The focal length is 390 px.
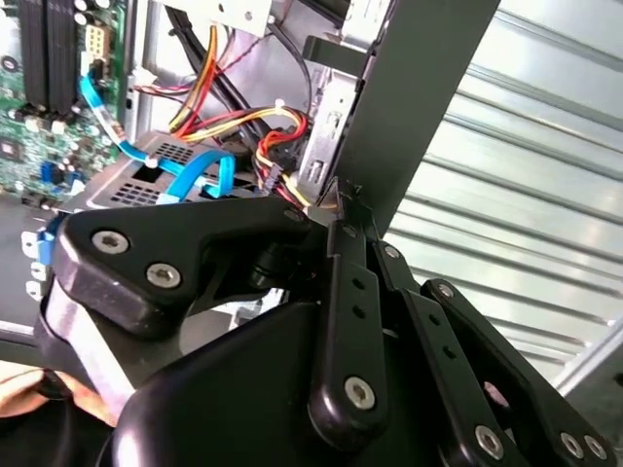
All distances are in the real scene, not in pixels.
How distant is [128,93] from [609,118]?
0.42 metres

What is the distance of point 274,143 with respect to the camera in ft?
0.65

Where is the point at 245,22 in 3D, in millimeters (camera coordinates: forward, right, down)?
(151, -25, -83)

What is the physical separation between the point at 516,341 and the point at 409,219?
0.24 metres

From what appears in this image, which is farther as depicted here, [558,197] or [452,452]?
[558,197]

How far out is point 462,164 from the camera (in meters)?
0.36

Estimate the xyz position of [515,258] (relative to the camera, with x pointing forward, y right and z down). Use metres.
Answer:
(0.418, 0.224, 0.029)

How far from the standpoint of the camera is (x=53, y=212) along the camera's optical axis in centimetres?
35.4

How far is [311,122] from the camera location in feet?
0.78

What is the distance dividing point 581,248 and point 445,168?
19.0cm

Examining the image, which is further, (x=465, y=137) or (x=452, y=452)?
(x=465, y=137)

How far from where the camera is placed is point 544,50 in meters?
0.31

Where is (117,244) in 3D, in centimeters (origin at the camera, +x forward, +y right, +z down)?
(7.4, -3.7, 0.3)

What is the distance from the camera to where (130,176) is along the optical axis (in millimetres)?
260

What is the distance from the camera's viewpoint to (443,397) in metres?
0.07

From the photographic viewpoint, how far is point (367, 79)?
154mm

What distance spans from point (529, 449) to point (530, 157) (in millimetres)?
339

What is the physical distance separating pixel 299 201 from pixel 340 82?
55mm

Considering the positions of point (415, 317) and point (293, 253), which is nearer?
point (415, 317)

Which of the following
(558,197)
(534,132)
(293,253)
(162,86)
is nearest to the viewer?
(293,253)

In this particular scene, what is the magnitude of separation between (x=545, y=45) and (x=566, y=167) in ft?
0.39

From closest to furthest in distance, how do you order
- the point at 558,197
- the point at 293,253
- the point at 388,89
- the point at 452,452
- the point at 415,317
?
1. the point at 452,452
2. the point at 415,317
3. the point at 293,253
4. the point at 388,89
5. the point at 558,197

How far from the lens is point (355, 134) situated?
0.17 meters
